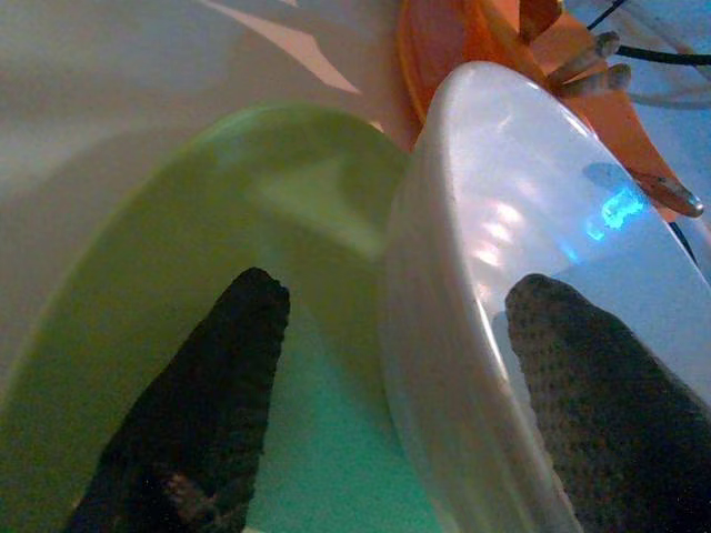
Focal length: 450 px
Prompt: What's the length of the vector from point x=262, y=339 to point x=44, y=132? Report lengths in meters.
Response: It comes to 0.085 meters.

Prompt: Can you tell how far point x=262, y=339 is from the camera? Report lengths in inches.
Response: The depth is 3.2 inches.

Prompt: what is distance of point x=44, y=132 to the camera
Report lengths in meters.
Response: 0.114 meters or so.

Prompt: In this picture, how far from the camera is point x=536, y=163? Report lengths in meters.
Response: Close to 0.147 meters.

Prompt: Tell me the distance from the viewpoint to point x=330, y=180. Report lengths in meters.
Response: That's 0.149 meters.

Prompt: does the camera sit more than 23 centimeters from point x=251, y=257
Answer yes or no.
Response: No

